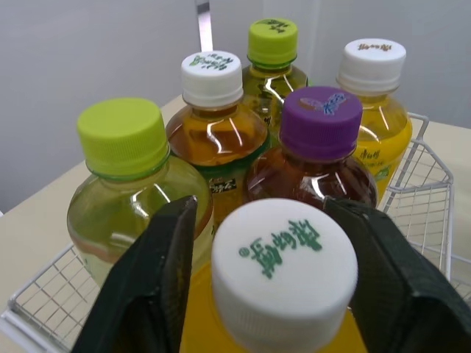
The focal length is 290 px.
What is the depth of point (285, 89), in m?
0.195
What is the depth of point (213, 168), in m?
0.159
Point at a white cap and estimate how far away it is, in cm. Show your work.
Location: (282, 301)
Edge pixels: (212, 275), (357, 275)
Size in the image = 357 − 212 = 145 px
Real size ≈ 3.3 cm
Depth = focal length × real size ÷ size in the image = 290 × 3.3 ÷ 145 = 6.6 cm
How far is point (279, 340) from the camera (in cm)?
6.4
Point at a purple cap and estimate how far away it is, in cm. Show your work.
Location: (321, 119)
Edge pixels: (282, 117), (359, 128)
Size in the image = √((359 − 282)² + (128 − 117)²) = 78 px
Real size ≈ 2.9 cm
Depth = focal length × real size ÷ size in the image = 290 × 2.9 ÷ 78 = 10.8 cm
